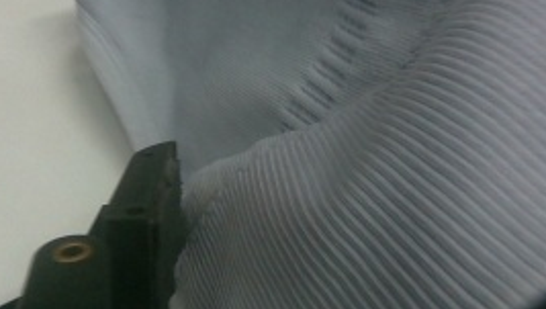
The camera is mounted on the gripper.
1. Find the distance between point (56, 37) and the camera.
approximately 0.230 m
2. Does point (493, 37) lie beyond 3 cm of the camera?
yes
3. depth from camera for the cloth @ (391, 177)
approximately 0.067 m
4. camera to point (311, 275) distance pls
approximately 0.074 m
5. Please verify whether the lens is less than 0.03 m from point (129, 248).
no
